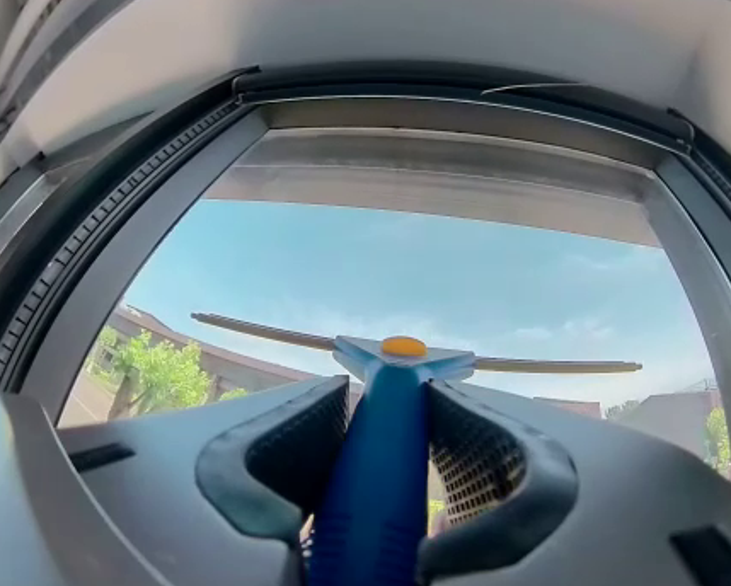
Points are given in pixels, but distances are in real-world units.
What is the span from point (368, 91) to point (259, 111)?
24.0 centimetres

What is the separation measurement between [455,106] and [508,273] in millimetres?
262

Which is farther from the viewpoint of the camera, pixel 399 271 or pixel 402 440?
pixel 399 271

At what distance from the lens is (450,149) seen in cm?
37.9

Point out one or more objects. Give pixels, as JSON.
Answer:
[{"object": "blue squeegee", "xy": [372, 489]}]

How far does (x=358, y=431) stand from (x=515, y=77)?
434 mm

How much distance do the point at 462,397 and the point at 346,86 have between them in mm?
393

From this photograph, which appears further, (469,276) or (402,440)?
(469,276)

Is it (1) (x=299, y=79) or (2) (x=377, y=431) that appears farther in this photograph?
(1) (x=299, y=79)

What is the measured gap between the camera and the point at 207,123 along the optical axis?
314 mm

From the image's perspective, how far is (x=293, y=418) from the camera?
7.3cm

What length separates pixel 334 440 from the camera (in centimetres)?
9.8

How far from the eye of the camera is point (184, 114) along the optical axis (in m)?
0.292

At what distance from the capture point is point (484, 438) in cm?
6.6

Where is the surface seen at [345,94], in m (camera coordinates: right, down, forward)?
(-0.034, -0.274, 0.292)

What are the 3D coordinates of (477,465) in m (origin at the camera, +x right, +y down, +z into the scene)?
(0.033, 0.055, 0.069)

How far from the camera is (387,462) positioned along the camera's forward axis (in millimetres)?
80

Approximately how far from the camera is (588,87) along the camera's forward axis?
21.8 centimetres
